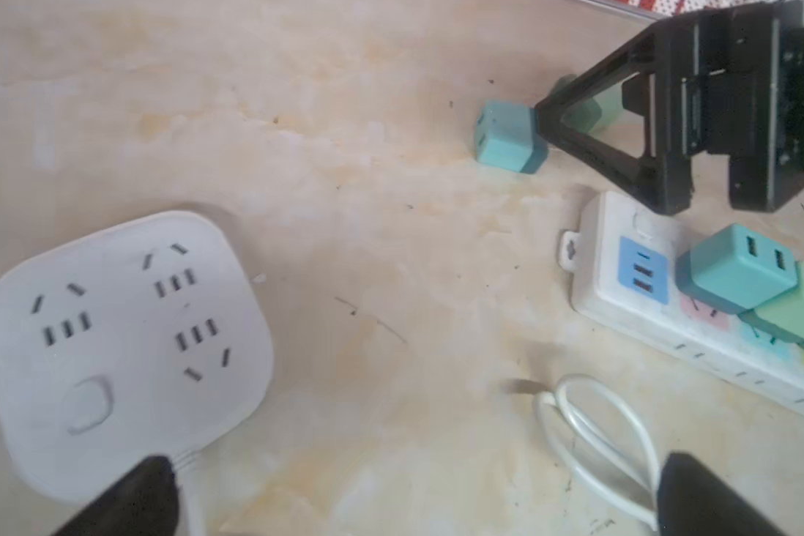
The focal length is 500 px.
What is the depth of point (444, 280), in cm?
29.4
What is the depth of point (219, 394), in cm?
20.4
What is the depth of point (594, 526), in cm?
25.0
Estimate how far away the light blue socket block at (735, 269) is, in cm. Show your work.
True size ≈ 4.7 cm
Opposite edges: (717, 233), (754, 307)
Size in the image = √((754 − 717)² + (307 − 233)²) = 83 px
Depth = focal length × true size ÷ size in the image = 500 × 4.7 ÷ 83 = 28.3 cm
